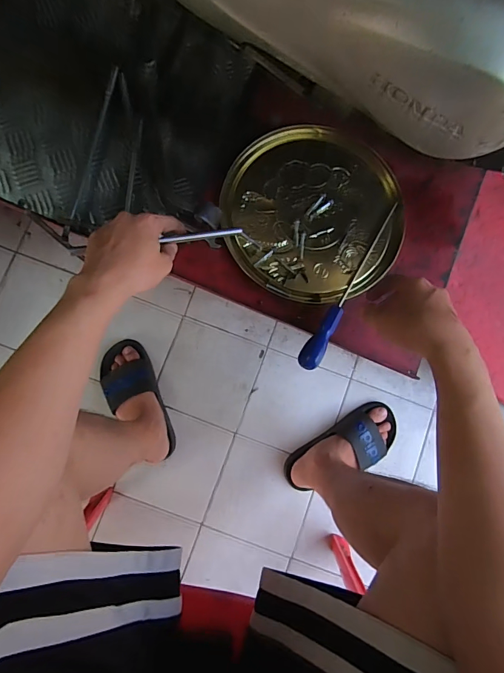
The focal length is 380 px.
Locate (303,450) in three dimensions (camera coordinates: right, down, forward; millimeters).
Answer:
(111, 242, 818)

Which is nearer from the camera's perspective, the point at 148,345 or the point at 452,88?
the point at 452,88

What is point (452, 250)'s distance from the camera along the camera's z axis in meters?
0.572

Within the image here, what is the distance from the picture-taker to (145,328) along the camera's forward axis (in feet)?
2.781

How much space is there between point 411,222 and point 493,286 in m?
0.374

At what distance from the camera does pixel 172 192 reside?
53.9 cm

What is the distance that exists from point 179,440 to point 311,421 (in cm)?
29.0

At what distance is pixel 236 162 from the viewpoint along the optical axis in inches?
22.22

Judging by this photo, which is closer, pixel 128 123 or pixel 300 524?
pixel 128 123

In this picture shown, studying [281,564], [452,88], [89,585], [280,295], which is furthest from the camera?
[281,564]

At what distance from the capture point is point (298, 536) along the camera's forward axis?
806 mm

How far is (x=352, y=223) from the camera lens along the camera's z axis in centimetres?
55.8

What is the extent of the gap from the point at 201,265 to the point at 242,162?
16.8 centimetres

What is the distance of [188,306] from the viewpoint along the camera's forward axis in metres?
0.865

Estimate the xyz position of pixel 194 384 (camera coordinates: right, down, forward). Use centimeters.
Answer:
(-12.7, 10.4, 84.1)

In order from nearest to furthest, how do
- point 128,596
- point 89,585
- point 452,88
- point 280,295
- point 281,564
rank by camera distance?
point 452,88, point 89,585, point 128,596, point 280,295, point 281,564

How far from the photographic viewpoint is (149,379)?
32.00 inches

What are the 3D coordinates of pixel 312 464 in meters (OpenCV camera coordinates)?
(0.115, 0.243, 0.728)

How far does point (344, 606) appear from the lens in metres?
0.376

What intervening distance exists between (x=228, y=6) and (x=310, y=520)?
83.8 cm

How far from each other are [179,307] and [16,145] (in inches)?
16.32

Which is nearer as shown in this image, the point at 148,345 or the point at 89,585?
the point at 89,585

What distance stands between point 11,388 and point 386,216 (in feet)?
1.679
